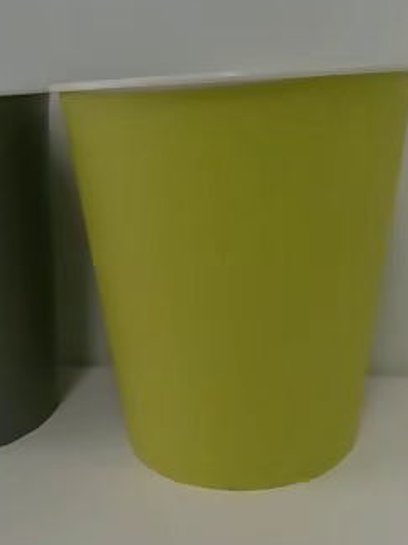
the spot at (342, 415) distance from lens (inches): 15.9
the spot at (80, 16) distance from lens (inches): 19.3
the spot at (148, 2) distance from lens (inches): 18.9
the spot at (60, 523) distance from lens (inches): 14.3
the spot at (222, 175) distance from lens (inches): 12.8
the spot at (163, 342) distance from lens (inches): 14.5
